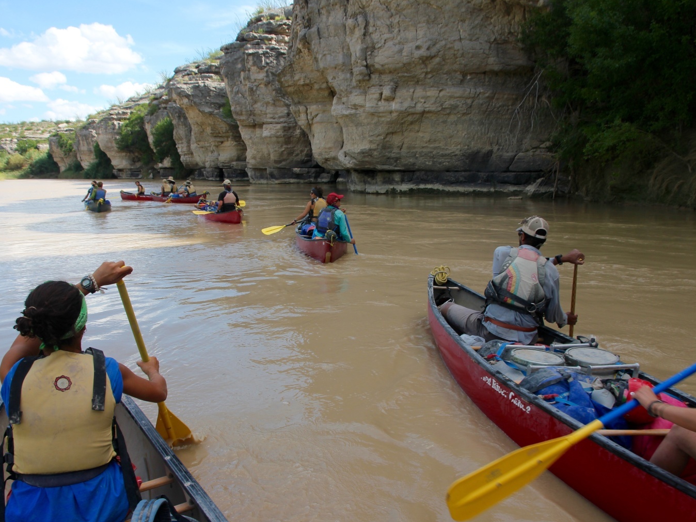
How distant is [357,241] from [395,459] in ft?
24.6

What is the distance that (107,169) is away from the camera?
5094 centimetres

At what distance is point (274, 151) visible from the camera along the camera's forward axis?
2798 centimetres

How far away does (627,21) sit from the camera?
41.6 feet

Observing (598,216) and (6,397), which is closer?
(6,397)

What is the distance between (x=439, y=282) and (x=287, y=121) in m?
23.1

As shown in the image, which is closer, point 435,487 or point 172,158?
point 435,487

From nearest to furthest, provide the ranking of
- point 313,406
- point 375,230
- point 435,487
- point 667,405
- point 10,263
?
point 667,405
point 435,487
point 313,406
point 10,263
point 375,230

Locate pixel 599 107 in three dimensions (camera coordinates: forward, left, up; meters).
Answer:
(14.88, -7.72, 4.70)

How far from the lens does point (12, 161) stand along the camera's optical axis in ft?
211

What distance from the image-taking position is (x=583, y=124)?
15.1 metres

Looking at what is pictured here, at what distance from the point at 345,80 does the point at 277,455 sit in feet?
57.7

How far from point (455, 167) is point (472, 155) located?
80cm

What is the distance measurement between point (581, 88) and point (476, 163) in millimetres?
4518

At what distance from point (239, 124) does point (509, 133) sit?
16.9 metres

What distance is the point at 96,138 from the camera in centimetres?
4921

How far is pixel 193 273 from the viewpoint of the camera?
26.3 ft

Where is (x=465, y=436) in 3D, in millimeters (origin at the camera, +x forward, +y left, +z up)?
(3426, -832, -1232)

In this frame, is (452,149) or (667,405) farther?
(452,149)

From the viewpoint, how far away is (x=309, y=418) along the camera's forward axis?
3.66m

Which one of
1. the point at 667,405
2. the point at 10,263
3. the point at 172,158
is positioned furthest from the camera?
the point at 172,158

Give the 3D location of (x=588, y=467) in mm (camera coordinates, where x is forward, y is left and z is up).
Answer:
(2649, -1309, -1121)

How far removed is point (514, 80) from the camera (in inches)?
668
